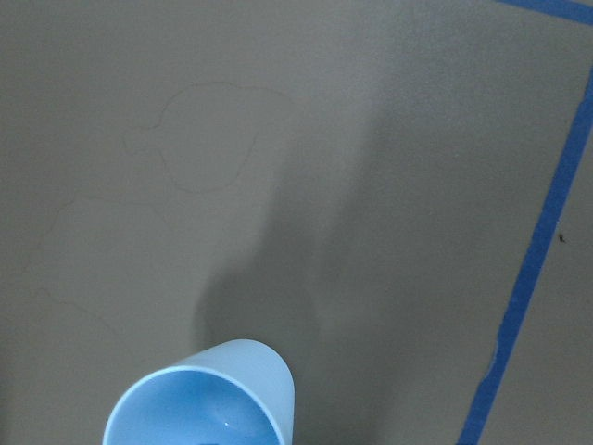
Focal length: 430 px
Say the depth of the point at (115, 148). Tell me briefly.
Its depth is about 26.5 centimeters.
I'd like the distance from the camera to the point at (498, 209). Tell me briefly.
Maybe 23.3 centimeters.
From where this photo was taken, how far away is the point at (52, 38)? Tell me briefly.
The point at (52, 38) sits about 27.3 centimeters away.
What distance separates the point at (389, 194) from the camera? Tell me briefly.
Somewhere near 24.1 centimeters.
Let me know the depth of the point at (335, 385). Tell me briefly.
Looks like 24.4 centimeters.
